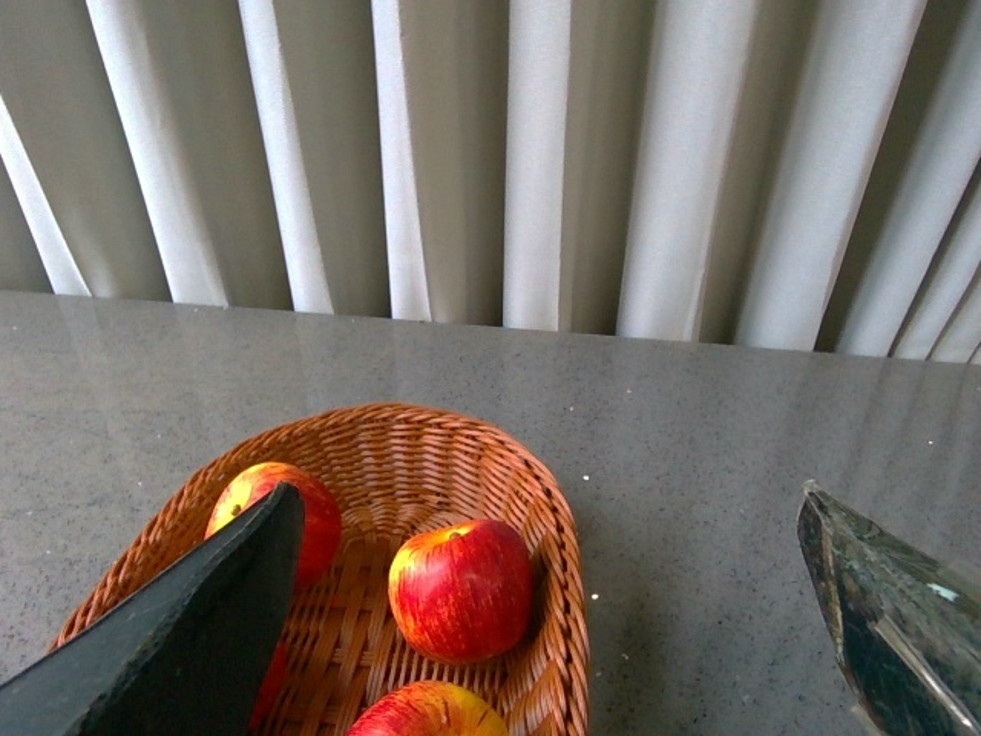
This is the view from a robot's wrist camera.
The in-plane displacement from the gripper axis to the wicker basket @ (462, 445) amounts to 1.1 inches to the left and 7.0 inches down.
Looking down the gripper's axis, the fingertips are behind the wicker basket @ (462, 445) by 10.2 inches.
